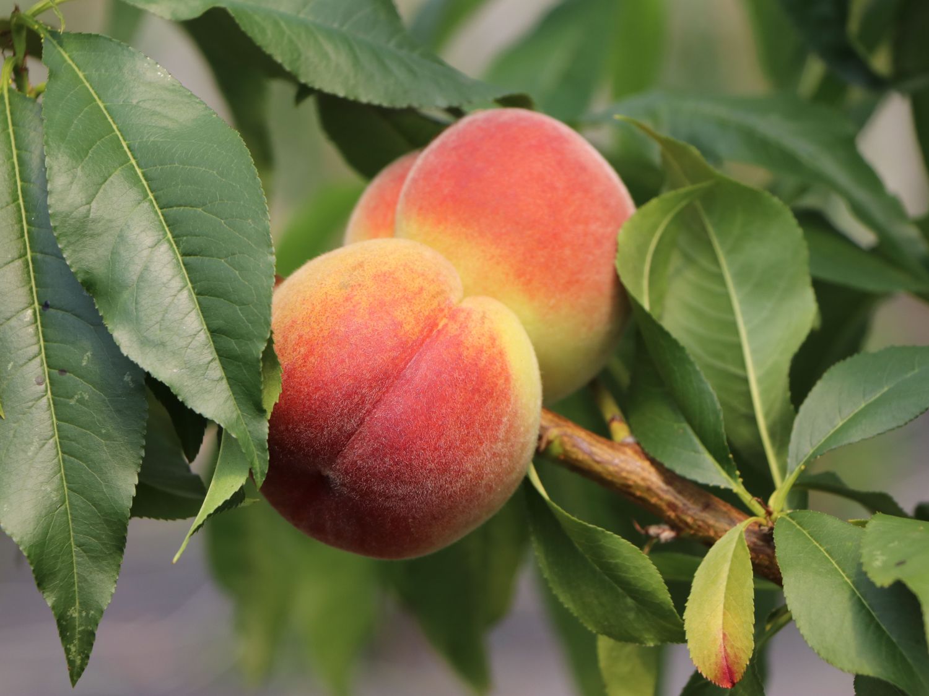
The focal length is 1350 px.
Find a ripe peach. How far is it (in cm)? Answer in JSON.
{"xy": [395, 400], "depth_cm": 29.1}
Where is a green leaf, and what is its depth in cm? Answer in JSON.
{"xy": [161, 228], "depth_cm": 27.9}
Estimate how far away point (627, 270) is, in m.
0.33
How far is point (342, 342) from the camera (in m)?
0.29
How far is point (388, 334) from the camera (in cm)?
29.5
